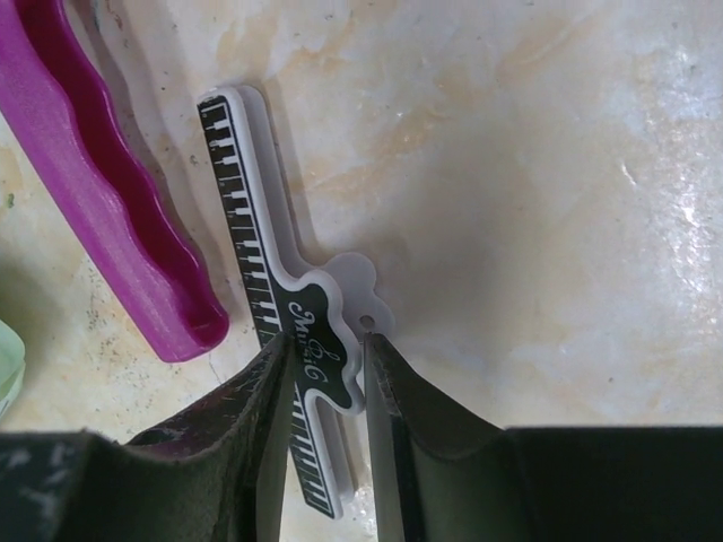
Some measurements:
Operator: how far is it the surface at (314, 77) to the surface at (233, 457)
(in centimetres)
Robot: 10 centimetres
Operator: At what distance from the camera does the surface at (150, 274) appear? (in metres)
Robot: 0.14 metres
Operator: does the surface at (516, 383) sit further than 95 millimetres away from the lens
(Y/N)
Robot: Y
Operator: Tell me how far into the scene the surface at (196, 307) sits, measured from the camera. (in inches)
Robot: 6 inches
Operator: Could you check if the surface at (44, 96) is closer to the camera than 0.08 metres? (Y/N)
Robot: N
